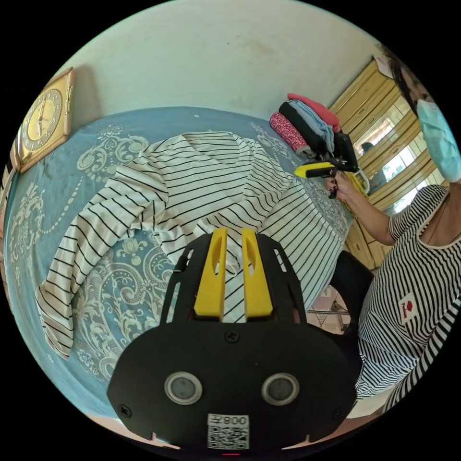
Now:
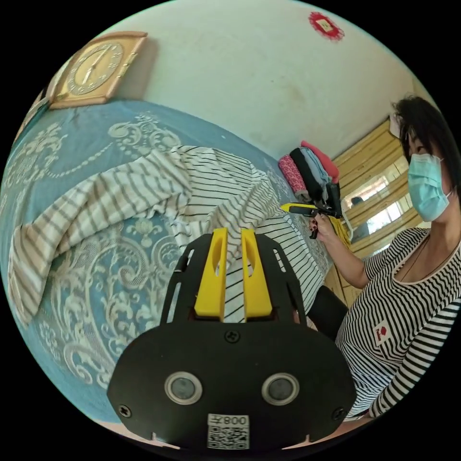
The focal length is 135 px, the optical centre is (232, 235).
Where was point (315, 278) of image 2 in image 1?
[332, 245]
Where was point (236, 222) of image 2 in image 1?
[223, 208]
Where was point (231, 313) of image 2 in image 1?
[232, 308]
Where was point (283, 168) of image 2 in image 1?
[276, 128]
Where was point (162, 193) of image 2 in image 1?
[136, 208]
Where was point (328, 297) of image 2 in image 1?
[350, 262]
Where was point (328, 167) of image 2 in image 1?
[325, 116]
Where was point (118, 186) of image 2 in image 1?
[97, 217]
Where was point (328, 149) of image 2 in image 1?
[321, 97]
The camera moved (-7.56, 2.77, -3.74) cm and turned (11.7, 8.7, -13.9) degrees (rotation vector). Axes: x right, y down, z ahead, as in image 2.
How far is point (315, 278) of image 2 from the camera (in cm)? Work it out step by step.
Same point in image 1: (332, 245)
Lens distortion: too large to triangulate
Depth by eye ≈ 55.7 cm
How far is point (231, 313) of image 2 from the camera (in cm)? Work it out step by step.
Same point in image 1: (232, 308)
Lens distortion: too large to triangulate
Depth by eye ≈ 25.3 cm
